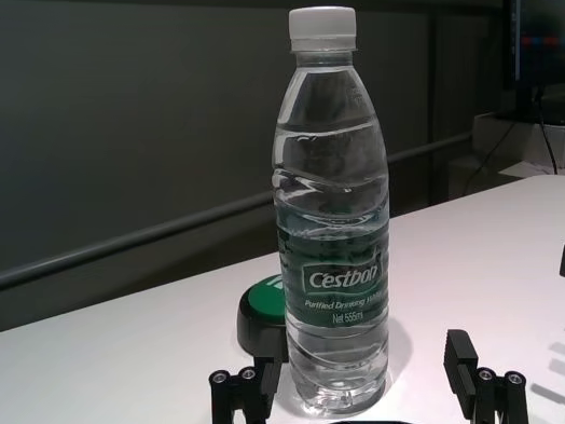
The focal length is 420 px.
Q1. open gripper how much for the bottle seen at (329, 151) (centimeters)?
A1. I'd put it at 5.7 centimeters.

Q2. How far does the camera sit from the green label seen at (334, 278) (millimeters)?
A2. Roughly 216 millimeters.

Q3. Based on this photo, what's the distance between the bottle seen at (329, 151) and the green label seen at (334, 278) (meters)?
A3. Roughly 0.064 meters in a straight line.

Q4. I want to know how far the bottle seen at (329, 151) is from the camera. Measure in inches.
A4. Maybe 7.7 inches.

